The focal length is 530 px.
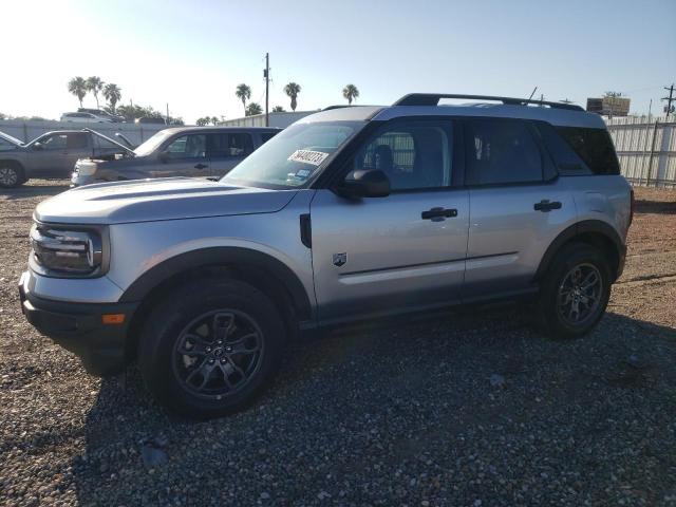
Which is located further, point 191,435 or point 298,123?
point 298,123

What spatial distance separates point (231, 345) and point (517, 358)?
2327mm

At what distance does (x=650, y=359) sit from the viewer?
14.1 feet

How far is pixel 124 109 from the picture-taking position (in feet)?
260

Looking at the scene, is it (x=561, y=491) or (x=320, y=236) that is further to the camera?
(x=320, y=236)

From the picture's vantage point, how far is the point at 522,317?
515 centimetres

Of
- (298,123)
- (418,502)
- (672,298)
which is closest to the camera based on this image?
(418,502)

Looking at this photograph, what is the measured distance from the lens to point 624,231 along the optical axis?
481 cm

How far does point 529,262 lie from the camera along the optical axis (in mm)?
4297

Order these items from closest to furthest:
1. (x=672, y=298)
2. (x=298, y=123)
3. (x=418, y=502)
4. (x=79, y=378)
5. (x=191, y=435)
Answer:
(x=418, y=502)
(x=191, y=435)
(x=79, y=378)
(x=298, y=123)
(x=672, y=298)

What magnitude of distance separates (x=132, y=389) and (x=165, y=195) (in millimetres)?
1374

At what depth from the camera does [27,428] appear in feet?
10.2

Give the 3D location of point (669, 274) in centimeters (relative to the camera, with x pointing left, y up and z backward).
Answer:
(-437, -27, -702)

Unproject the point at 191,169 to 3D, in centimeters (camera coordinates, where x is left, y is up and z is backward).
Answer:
(268, 154, -974)

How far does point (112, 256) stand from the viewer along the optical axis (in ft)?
9.52

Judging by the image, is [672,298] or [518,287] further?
[672,298]

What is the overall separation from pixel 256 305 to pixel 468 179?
6.14 ft

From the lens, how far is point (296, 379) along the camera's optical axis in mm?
3830

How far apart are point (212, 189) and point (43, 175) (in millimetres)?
15702

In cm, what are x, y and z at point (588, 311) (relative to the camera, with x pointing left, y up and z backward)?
(-223, -51, -473)

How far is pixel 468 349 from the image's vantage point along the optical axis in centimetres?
441

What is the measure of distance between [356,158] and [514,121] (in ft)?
5.12

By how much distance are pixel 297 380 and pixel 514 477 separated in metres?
1.62
